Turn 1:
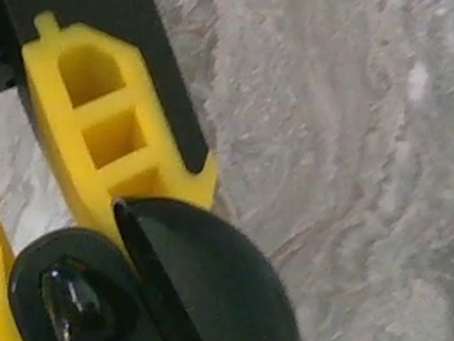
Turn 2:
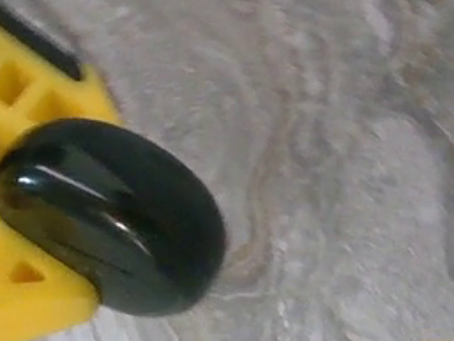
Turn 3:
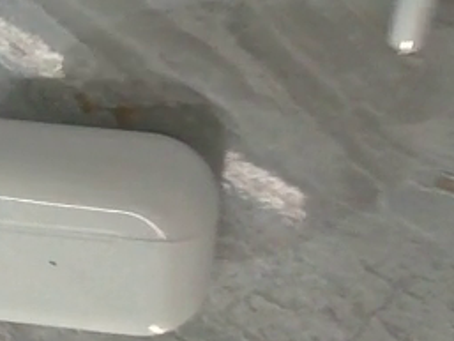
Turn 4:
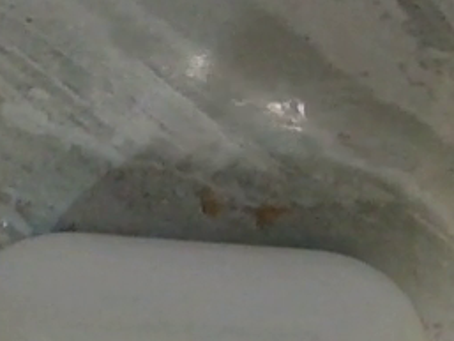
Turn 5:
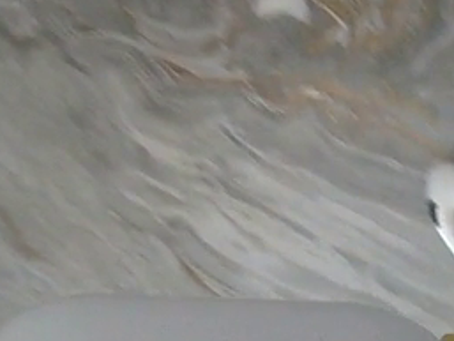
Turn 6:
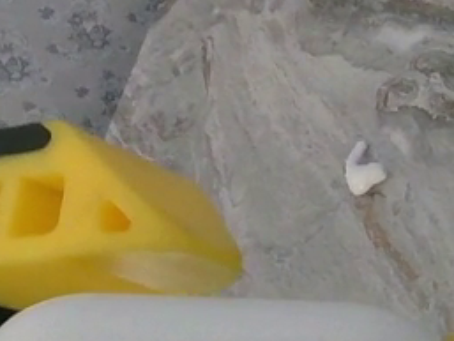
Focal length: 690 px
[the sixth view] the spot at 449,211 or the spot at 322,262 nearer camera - the spot at 449,211
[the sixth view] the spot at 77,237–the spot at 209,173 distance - 39.8cm
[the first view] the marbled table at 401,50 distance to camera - 45.9cm
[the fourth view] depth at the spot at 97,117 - 8.2cm
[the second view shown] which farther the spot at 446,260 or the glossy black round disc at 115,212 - the spot at 446,260
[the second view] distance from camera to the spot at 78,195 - 12.6cm
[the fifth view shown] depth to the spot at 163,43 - 27.7cm
